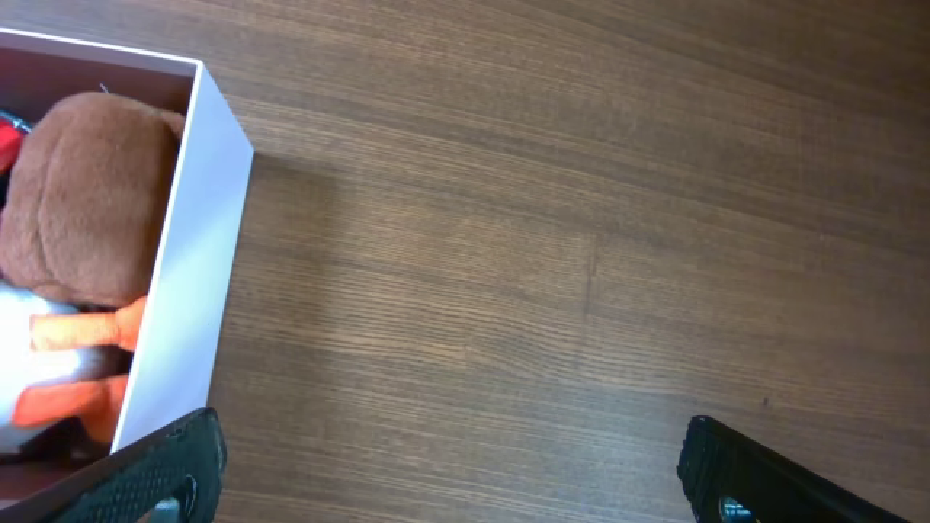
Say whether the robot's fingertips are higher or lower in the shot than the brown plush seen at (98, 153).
lower
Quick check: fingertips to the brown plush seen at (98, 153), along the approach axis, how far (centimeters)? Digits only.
13.2
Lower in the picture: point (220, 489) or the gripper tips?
point (220, 489)
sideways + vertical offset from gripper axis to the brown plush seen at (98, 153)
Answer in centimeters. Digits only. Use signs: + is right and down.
[-16.0, -2.9]
